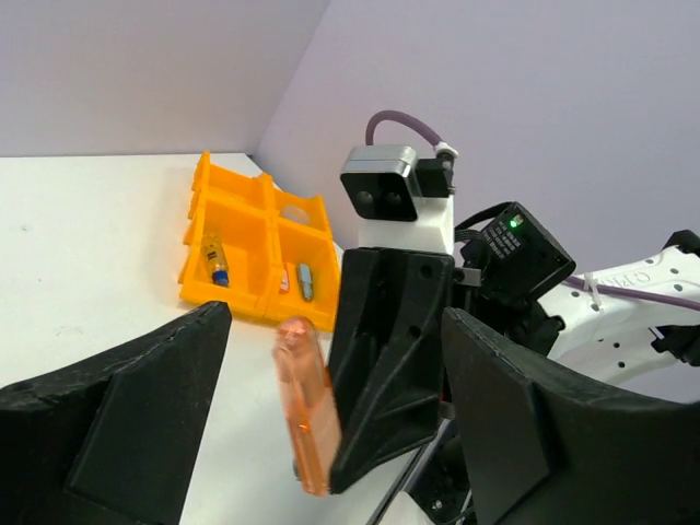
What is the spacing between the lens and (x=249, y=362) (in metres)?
0.58

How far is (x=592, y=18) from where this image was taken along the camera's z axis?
0.63 m

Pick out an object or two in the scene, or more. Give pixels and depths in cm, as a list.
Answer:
- stick (306,410): 15.6 cm

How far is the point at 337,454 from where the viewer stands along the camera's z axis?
0.599 ft

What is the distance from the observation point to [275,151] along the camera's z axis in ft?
3.31

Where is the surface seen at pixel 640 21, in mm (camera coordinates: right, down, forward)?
(413, -349, 606)

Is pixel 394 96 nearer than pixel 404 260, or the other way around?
pixel 404 260

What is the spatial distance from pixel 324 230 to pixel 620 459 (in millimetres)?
742

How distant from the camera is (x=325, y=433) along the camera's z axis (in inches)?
6.71

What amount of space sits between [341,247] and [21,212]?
1.927 ft

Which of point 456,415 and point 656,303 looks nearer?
point 456,415

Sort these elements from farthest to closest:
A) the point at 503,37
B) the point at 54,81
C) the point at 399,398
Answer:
1. the point at 503,37
2. the point at 54,81
3. the point at 399,398

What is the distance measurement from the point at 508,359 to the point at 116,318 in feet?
1.74

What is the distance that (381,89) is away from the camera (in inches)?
32.99

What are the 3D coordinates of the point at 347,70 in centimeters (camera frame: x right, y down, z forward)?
(-0.6, -39.7, 86.6)

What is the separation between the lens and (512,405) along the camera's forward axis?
0.273 feet

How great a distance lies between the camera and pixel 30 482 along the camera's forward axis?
0.06m

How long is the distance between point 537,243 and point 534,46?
553 millimetres
